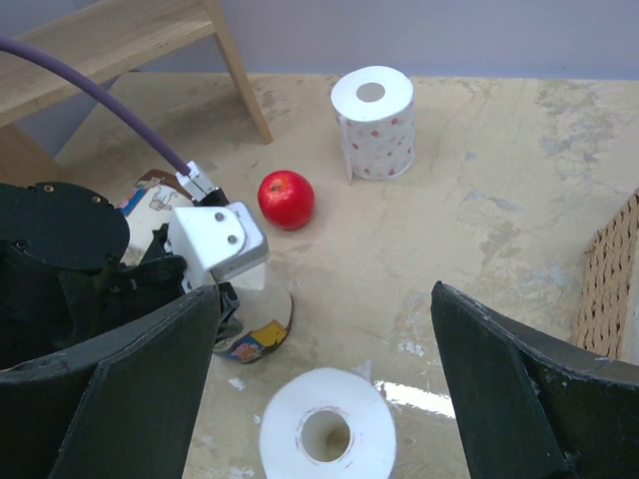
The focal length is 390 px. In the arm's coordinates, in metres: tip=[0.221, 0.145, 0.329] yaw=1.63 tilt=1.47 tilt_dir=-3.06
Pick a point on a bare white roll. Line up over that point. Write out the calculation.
Bare white roll: pixel (326, 423)
Where the gripper would land: (376, 405)
Error right in the image ≈ -0.043 m
Error up in the image ≈ -0.010 m
Image right, in the arm's axes = (cos(yaw), sin(yaw)) = (cos(1.63), sin(1.63)) = (-0.059, 0.998)
Image up, in the arm's axes = (-sin(yaw), cos(yaw)) = (-0.998, -0.059)
Move = error right · image right + error up · image up = -0.043 · (-0.059, 0.998) + (-0.010) · (-0.998, -0.059) = (0.013, -0.042) m
Target = tip + move = (0.221, 0.145) + (0.013, -0.042) = (0.234, 0.103) m
Distance to move = √(0.013² + (-0.042)²) = 0.044 m
Already lined up (within 0.02 m)? 0.044 ≥ 0.02, so no
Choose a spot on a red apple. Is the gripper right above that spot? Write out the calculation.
Red apple: pixel (285, 195)
Where the gripper would land: (376, 405)
Error right in the image ≈ -0.103 m
Error up in the image ≈ 0.269 m
Image right, in the arm's axes = (cos(yaw), sin(yaw)) = (cos(1.63), sin(1.63)) = (-0.059, 0.998)
Image up, in the arm's axes = (-sin(yaw), cos(yaw)) = (-0.998, -0.059)
Move = error right · image right + error up · image up = -0.103 · (-0.059, 0.998) + 0.269 · (-0.998, -0.059) = (-0.262, -0.119) m
Target = tip + move = (0.221, 0.145) + (-0.262, -0.119) = (-0.041, 0.026) m
Distance to move = √((-0.262)² + (-0.119)²) = 0.288 m
Lined up (within 0.02 m)? 0.288 ≥ 0.02, so no
